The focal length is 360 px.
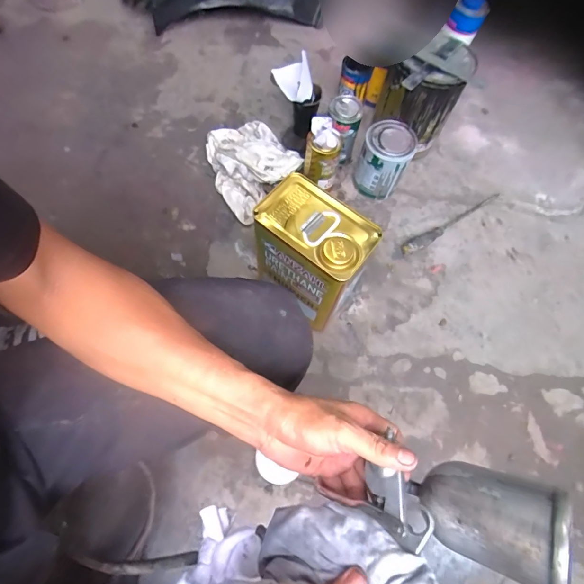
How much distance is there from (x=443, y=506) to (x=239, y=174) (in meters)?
0.694

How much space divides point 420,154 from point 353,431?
0.732 metres

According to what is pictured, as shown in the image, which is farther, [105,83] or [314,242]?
[105,83]

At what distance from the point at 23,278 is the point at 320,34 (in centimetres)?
105.2

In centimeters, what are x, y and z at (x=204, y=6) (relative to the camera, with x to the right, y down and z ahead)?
(-23.9, -77.8, 98.3)

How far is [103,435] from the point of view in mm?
367

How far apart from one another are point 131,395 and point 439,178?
799 millimetres

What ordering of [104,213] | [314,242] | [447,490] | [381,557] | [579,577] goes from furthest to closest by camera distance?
[104,213] → [579,577] → [314,242] → [447,490] → [381,557]

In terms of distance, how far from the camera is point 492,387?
2.264 feet

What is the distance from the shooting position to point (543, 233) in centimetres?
81.0

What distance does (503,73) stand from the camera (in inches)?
41.86

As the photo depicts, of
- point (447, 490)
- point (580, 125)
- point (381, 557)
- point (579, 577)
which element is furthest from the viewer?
point (580, 125)

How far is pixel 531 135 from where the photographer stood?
90.3 centimetres

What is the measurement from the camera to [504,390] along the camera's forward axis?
2.259 feet

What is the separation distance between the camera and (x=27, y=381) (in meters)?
0.357

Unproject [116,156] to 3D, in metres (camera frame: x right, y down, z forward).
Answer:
(-0.424, -0.328, 0.878)

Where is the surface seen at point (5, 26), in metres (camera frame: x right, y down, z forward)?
(-0.857, -0.793, 1.083)

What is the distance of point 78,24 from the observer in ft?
3.352

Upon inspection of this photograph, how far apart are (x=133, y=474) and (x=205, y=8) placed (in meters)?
1.144

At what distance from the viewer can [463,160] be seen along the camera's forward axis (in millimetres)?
875

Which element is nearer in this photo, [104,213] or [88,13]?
[104,213]

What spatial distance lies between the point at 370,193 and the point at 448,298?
27.8 cm

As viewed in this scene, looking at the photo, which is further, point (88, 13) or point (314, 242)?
point (88, 13)
